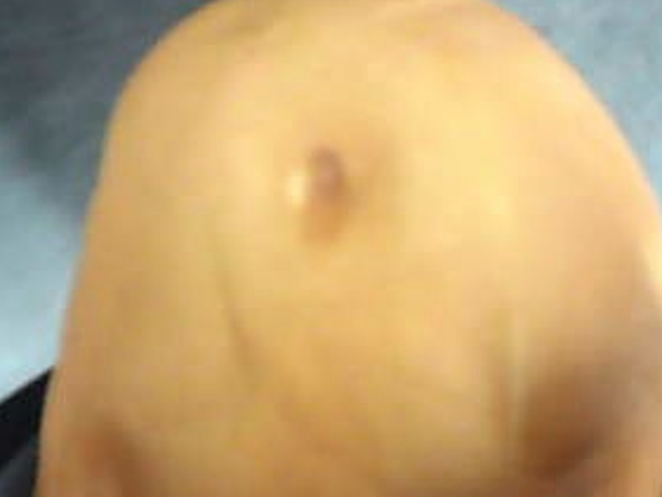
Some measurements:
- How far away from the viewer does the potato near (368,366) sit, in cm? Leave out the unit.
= 7.7
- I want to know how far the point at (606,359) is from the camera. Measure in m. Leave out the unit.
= 0.081
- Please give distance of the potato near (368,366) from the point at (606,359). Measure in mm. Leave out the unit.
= 18
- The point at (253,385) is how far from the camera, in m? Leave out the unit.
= 0.078
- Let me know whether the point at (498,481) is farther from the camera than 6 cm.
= Yes.
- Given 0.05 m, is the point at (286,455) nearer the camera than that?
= No.
